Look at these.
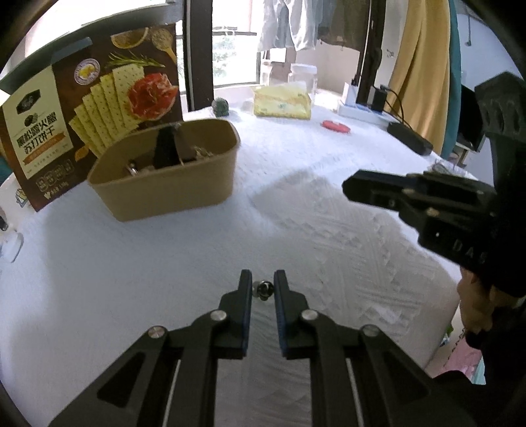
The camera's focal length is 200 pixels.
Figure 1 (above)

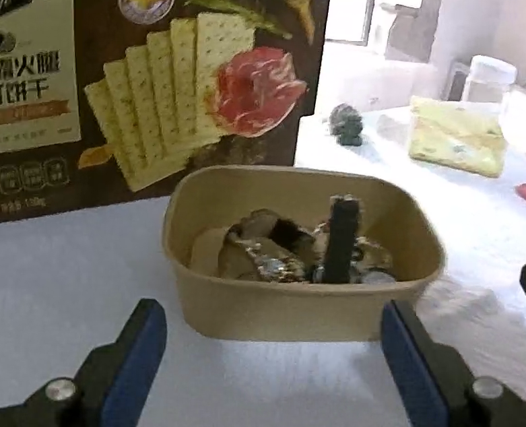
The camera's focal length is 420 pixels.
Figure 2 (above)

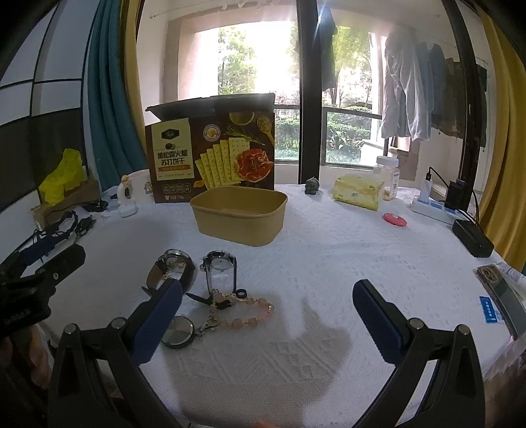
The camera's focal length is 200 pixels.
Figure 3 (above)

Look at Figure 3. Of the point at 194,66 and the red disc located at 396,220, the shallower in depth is the red disc located at 396,220.
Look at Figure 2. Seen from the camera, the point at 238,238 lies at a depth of 251 mm.
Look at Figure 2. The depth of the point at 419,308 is 269 mm.
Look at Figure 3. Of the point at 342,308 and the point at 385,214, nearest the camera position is the point at 342,308.
